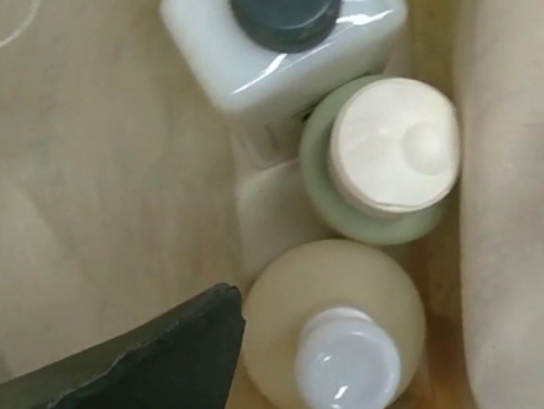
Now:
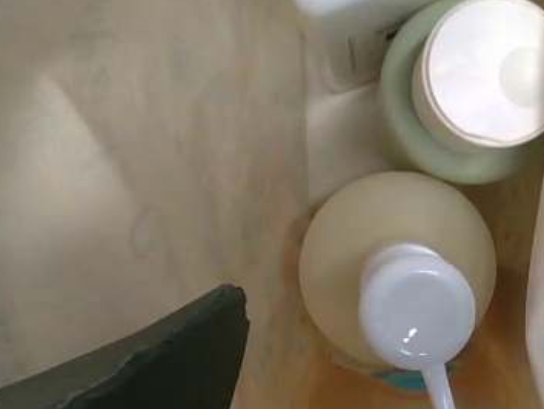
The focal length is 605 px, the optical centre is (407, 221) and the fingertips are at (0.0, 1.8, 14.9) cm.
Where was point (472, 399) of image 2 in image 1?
out of view
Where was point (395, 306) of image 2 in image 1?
[327, 367]
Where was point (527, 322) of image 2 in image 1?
[468, 365]
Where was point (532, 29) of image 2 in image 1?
[427, 106]
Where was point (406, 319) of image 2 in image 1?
[338, 377]
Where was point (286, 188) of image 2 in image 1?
[224, 264]
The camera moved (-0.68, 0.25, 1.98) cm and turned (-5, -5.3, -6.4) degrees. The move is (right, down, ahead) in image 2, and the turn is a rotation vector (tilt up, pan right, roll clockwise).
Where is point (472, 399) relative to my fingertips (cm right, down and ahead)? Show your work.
Same point in image 1: out of view, so can't triangulate
Depth ≈ 21.7 cm
Right of the camera = (x - centre x) × depth / focal length = (472 - 407) × 21.7 / 605 = 2.3 cm
Down from the camera = (y - centre y) × depth / focal length = (399 - 221) × 21.7 / 605 = 6.4 cm
Offset = (right, down, depth) - fingertips = (2.3, 6.4, 21.7) - (0.0, 1.8, 14.9) = (2.3, 4.6, 6.8) cm
Is that point where the fingertips would close? no
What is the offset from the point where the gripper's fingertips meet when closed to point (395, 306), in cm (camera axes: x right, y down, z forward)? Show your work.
Same point in image 1: (327, 367)
Lens distortion: small
With the camera's turn undone = (327, 367) rotated by (5, 5.3, 6.4) degrees = (372, 305)
Disparity in x = 372 - 395 = -23 px
Pixels from centre = 372 - 407 = -35 px
Depth = (focal length × move right - pixels from centre × move ahead) / disparity = (605 × (-0.68) - (-35) × 1.98) / (-23) = (-411.4 - (-69.3)) / (-23) = -342.1 / (-23) = 14.9 cm
Right of the camera = (x - centre x) × depth / focal length = (395 - 407) × 14.9 / 605 = -0.3 cm
Down from the camera = (y - centre y) × depth / focal length = (306 - 221) × 14.9 / 605 = 2.1 cm
Offset = (right, down, depth) - fingertips = (-0.3, 2.1, 14.9) - (0.0, 1.8, 14.9) = (-0.3, 0.3, 0.0) cm
Is that point where the fingertips would close? yes
